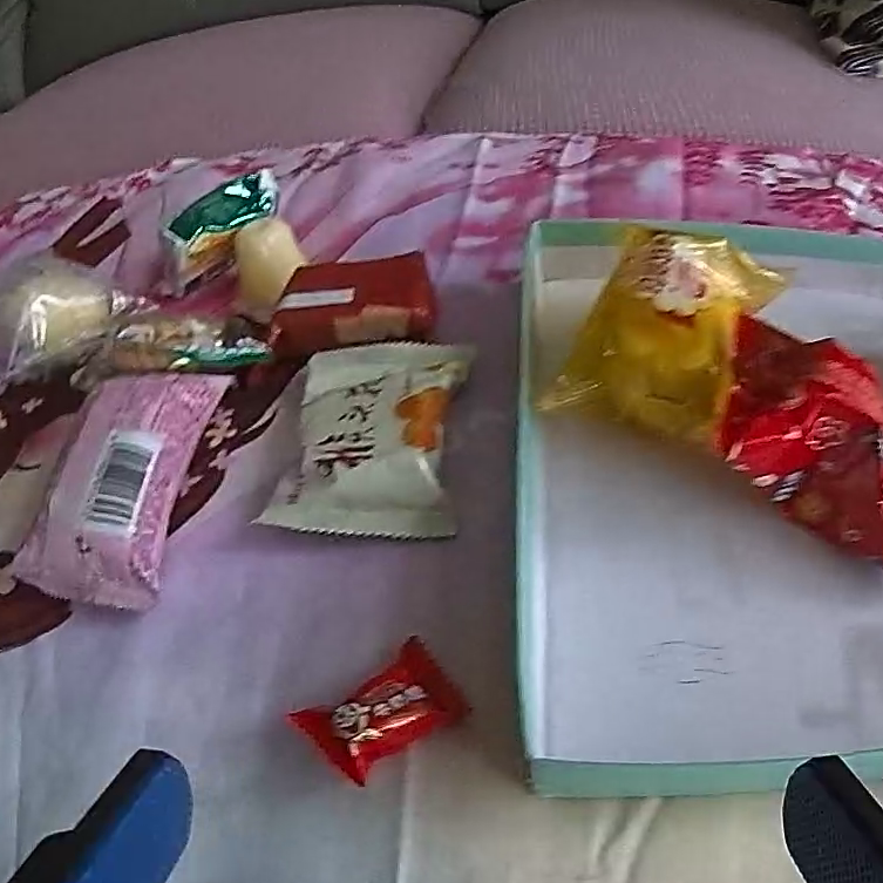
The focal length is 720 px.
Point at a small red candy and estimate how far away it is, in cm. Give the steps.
Position in the image: (377, 711)
Opposite edges: (321, 753), (442, 671)
Size in pixels = sqrt((442 - 321)^2 + (753 - 671)^2) = 146 px
Actual size ≈ 4.0 cm
Distance from the camera = focal length * actual size / size in pixels = 720 * 4.0 / 146 = 19.7 cm
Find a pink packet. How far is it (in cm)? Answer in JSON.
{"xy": [116, 482], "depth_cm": 22.1}
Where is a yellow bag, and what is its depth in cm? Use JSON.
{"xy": [646, 330], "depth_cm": 21.7}
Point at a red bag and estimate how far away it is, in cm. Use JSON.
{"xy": [821, 447], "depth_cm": 19.6}
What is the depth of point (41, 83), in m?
0.868
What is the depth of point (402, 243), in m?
0.338
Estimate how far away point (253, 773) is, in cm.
19.0
